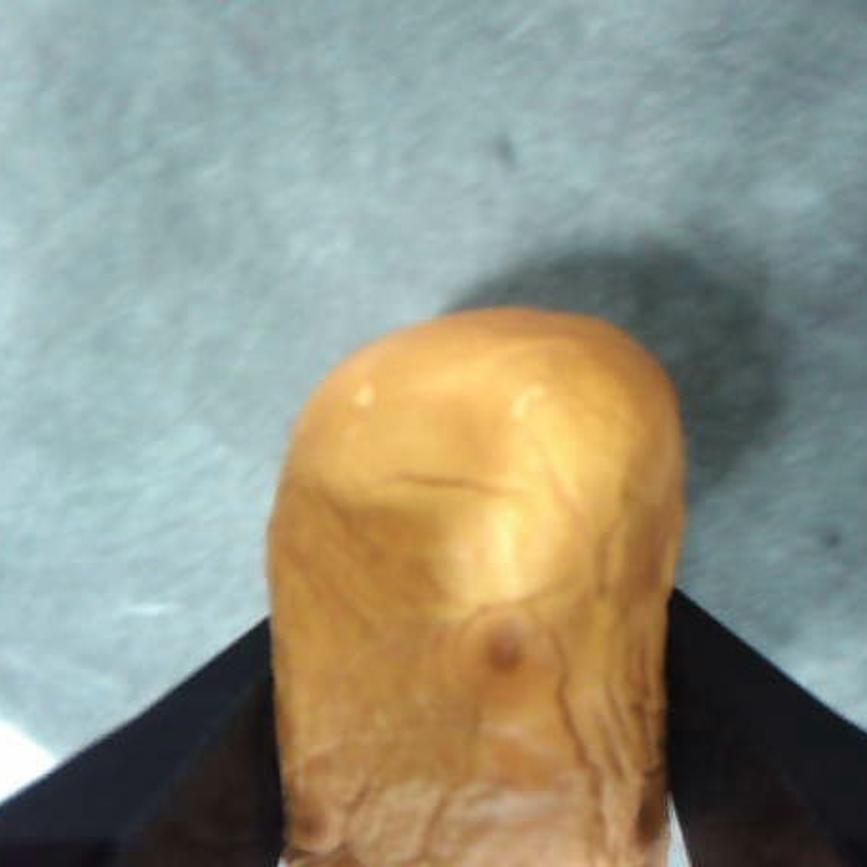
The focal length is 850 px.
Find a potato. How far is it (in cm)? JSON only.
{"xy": [481, 584], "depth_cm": 8.0}
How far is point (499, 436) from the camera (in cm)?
8.3
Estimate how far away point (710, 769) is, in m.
0.090
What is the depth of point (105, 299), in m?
0.140
